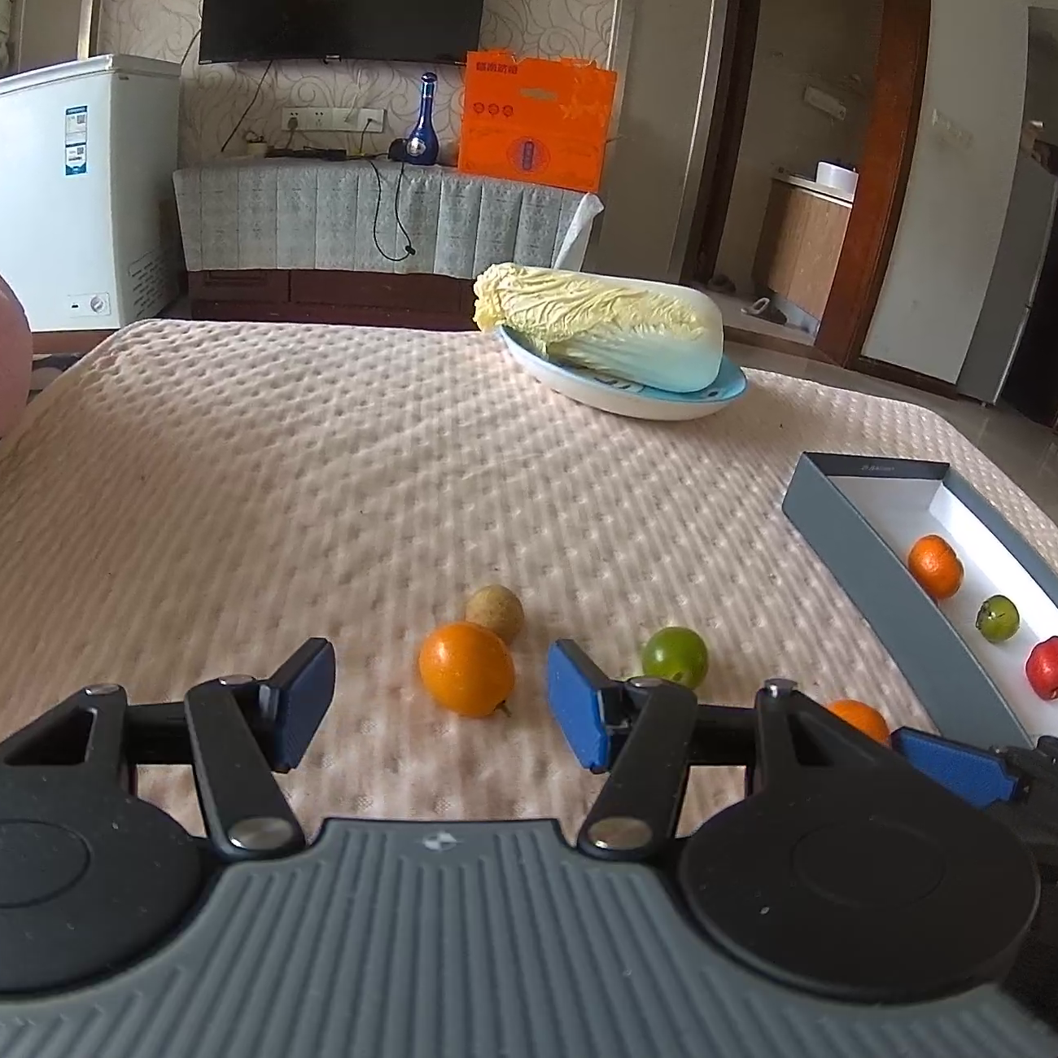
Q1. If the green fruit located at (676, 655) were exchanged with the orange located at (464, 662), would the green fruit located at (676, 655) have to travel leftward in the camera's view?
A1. yes

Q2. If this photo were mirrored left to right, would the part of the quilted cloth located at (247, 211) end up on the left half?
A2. no

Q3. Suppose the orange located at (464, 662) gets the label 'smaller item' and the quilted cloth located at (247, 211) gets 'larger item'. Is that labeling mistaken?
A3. no

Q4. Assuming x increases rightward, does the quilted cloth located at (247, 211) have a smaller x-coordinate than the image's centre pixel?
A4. yes

